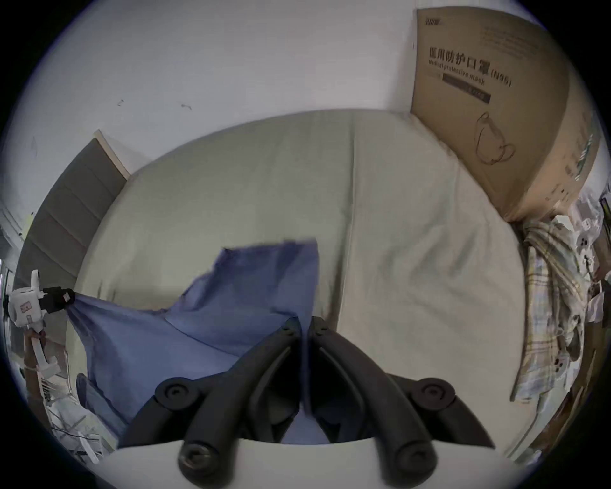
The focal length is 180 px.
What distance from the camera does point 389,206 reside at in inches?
11.14

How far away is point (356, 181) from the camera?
0.323 metres

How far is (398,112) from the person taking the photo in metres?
0.535

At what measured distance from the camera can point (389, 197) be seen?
29.3cm

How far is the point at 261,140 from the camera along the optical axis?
468 millimetres

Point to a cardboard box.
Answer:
[502, 107]

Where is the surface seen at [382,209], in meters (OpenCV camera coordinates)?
(0.129, -0.058, 0.281)

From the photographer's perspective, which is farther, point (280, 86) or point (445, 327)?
point (280, 86)

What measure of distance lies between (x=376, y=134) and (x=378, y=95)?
30.8 centimetres

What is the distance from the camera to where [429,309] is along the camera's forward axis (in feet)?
0.630

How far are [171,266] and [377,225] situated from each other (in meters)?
0.367

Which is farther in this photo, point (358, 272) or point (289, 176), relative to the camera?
point (289, 176)

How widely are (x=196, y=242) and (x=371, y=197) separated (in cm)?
32.7

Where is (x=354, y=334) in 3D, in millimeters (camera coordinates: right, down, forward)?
(58, 107, 194)

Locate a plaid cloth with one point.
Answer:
(551, 310)

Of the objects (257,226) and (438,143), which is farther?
(438,143)

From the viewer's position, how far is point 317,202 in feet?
0.999

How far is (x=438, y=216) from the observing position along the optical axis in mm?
261

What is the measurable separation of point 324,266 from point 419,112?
0.730 m

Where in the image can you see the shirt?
(232, 303)
